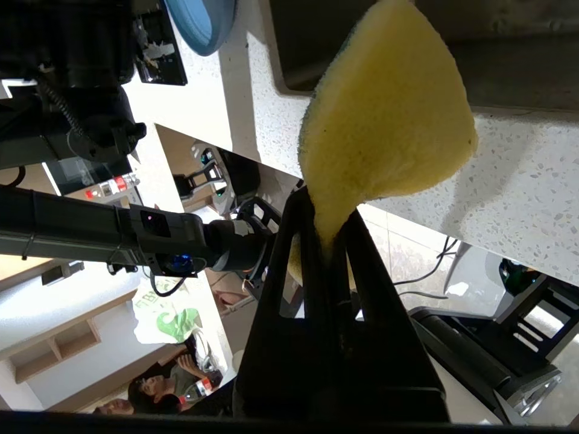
- Work out whether the spot at pixel (493,410) or the spot at pixel (66,300) is the more distant one.
- From the camera's viewpoint, the farther of the spot at pixel (493,410) and the spot at pixel (66,300) is the spot at pixel (66,300).
- Work out whether the spot at pixel (30,331) or the spot at pixel (400,224) is the more distant one.
- From the camera's viewpoint, the farther of the spot at pixel (30,331) and the spot at pixel (400,224) is the spot at pixel (30,331).
- Work out whether the spot at pixel (560,62) or the spot at pixel (254,216) is the more distant one.
- From the camera's viewpoint, the farther of the spot at pixel (560,62) and the spot at pixel (254,216) is the spot at pixel (254,216).
- how far apart the spot at pixel (400,224) and the spot at pixel (560,62)
- The distance of the spot at pixel (400,224) from the spot at pixel (560,62) is about 4.1 feet.
- Tell me how far into the scene the spot at pixel (93,293) sits, measured from the camera.
- The camera sees the spot at pixel (93,293) at a depth of 10.9 feet.
